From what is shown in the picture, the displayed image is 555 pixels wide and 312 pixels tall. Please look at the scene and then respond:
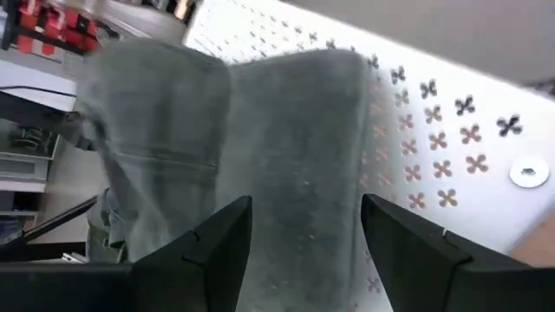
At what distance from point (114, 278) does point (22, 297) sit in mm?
13

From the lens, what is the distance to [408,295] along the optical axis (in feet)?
0.247

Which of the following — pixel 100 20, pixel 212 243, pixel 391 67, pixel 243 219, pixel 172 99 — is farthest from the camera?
pixel 100 20

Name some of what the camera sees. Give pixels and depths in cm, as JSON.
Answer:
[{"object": "hat", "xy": [259, 156], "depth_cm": 15.1}]

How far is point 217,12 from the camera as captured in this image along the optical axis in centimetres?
25.8

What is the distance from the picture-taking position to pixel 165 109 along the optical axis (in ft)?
0.556

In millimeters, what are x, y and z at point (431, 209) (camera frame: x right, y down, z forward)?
(58, 20, 107)

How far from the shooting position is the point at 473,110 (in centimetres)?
10.1

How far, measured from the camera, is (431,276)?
0.065m

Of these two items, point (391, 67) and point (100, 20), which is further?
point (100, 20)

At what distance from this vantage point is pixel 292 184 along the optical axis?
5.38 inches

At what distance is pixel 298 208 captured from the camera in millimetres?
134

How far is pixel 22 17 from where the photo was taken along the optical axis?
1.732 metres

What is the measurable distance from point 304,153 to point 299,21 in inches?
3.64

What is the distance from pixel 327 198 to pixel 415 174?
0.038 m

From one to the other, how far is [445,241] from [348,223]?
2.19 inches

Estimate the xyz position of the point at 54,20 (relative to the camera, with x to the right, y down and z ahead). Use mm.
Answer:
(-1429, -876, 1771)

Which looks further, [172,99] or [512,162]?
[172,99]
